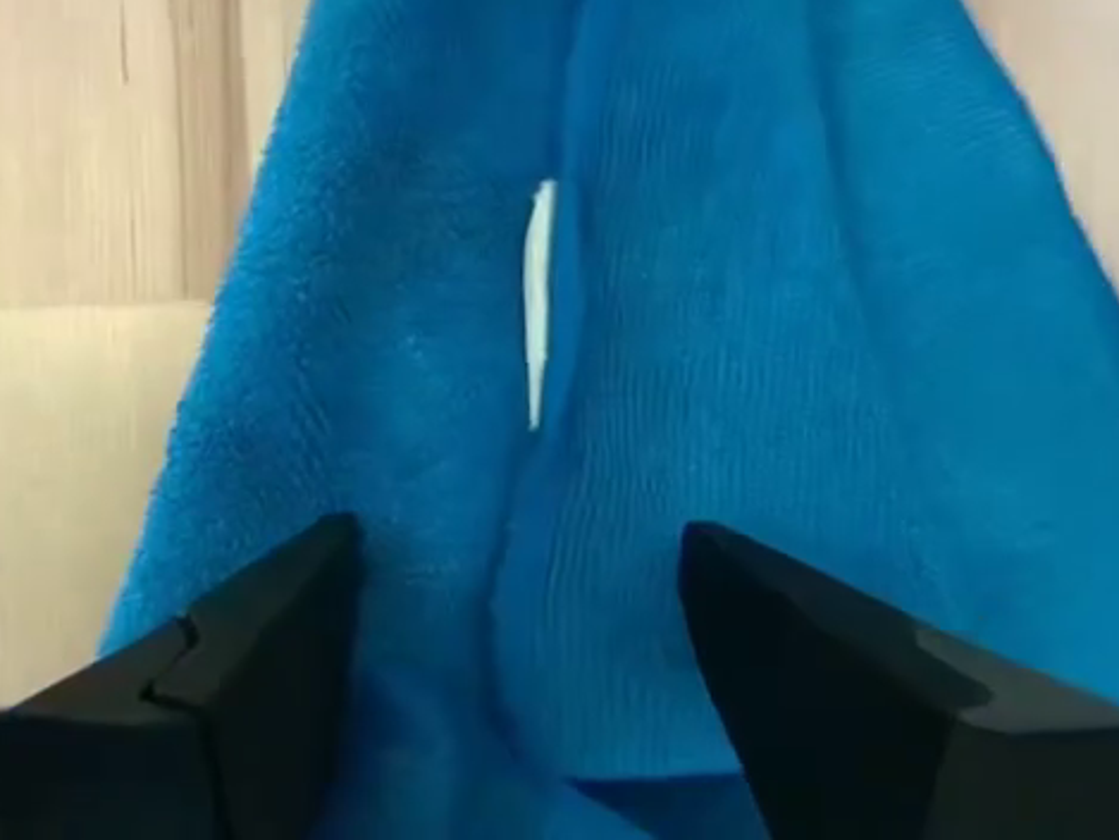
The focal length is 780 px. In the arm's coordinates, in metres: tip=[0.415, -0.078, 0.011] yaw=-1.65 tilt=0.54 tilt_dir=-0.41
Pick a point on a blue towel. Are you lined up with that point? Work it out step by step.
Blue towel: pixel (855, 378)
Going straight down, the gripper lands at: (521, 553)
Error right in the picture ≈ 0.052 m
Error up in the picture ≈ 0.025 m
Picture right, in the arm's axes = (cos(yaw), sin(yaw)) = (cos(-1.65), sin(-1.65)) = (-0.079, -0.997)
Picture up, in the arm's axes = (-sin(yaw), cos(yaw)) = (0.997, -0.079)
Move = error right * picture right + error up * picture up = 0.052 * (-0.079, -0.997) + 0.025 * (0.997, -0.079) = (0.021, -0.054) m
Target = tip + move = (0.415, -0.078) + (0.021, -0.054) = (0.436, -0.132) m
Length of the move = sqrt(0.021^2 + (-0.054)^2) = 0.058 m
Lined up (within 0.02 m)? 0.058 >= 0.02, so no
